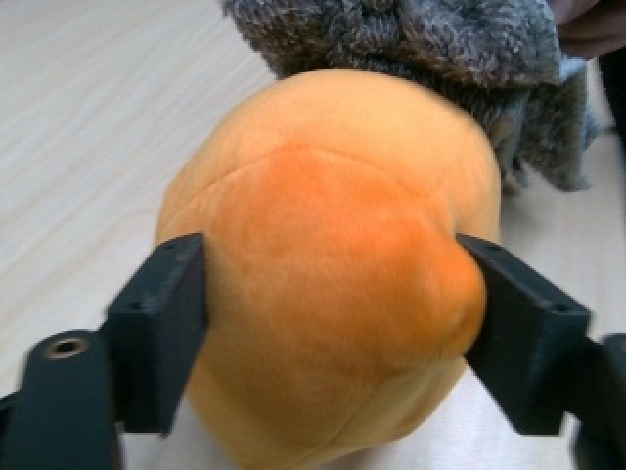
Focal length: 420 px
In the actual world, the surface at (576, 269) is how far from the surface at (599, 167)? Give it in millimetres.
Around 96 mm.
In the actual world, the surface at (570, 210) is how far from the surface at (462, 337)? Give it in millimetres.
Around 201 mm.
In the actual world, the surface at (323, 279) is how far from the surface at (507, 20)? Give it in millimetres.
Around 104 mm.
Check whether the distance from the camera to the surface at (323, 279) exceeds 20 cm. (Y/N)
N.
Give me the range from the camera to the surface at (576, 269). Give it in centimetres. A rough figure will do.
Around 22 cm.
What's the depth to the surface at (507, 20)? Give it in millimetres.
Around 129 mm.
